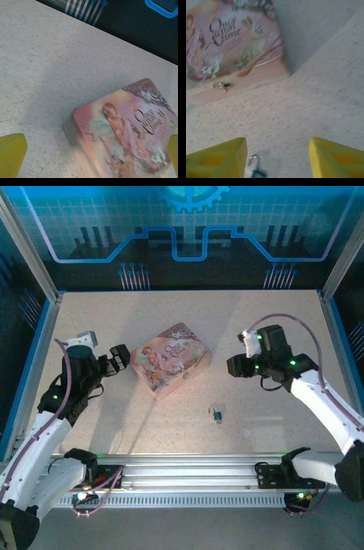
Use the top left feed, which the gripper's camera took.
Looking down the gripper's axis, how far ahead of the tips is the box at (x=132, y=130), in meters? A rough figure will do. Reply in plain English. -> The approach-axis offset between the TCP and the box at (x=132, y=130) is 0.15 m.
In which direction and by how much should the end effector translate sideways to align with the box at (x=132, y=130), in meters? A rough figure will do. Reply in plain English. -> The side offset from the fingertips to the box at (x=132, y=130) works out to 0.07 m to the right.
